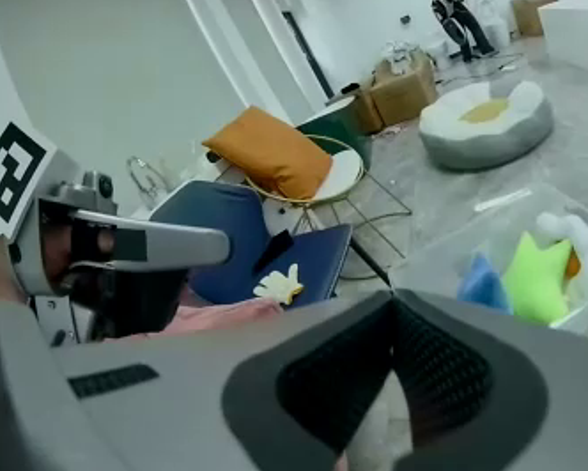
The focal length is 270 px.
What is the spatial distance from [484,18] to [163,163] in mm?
4598

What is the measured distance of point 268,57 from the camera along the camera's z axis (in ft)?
7.975

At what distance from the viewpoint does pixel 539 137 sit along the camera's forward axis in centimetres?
97.0

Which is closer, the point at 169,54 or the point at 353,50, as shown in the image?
the point at 169,54

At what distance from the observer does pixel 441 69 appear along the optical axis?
310.6 cm

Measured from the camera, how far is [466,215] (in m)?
1.110

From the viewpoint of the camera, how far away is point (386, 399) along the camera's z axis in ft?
2.775

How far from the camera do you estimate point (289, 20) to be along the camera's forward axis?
292.9cm

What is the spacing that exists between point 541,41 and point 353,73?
291.5cm

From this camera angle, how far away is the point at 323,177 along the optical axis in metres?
1.238

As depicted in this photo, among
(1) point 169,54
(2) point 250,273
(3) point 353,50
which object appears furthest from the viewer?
(3) point 353,50

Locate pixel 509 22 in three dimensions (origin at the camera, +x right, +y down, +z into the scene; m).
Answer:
(3.208, -3.309, 2.356)

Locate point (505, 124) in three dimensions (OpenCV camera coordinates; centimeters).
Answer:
(111.2, -55.8, 103.5)

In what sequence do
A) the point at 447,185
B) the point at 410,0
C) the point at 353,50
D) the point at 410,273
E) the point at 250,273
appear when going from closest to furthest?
1. the point at 410,273
2. the point at 250,273
3. the point at 447,185
4. the point at 410,0
5. the point at 353,50

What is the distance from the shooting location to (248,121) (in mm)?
1210

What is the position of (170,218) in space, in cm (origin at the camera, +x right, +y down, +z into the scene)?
(-41.1, -4.2, 93.2)

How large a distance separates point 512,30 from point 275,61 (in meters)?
3.878

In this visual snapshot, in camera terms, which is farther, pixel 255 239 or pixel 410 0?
pixel 410 0

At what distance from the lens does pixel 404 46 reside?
7.234 ft

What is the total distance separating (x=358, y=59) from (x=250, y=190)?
4.233 metres

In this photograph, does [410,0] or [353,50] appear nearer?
[410,0]

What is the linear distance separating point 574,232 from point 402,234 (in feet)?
2.872

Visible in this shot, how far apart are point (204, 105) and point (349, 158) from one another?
123.8 centimetres
